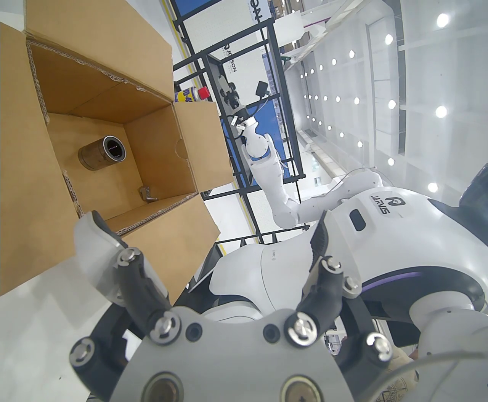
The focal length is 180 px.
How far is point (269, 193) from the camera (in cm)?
72.7
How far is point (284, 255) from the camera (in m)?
0.49
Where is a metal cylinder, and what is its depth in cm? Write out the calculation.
Location: (103, 151)
Endpoints: (81, 163), (123, 144)
Span in the image = sqrt((123 - 81)^2 + (163 - 144)^2) = 46 px
True span: about 8.6 cm
Distance from the camera = focal length * true span / span in the image = 180 * 8.6 / 46 = 33.7 cm
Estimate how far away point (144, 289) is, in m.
0.07
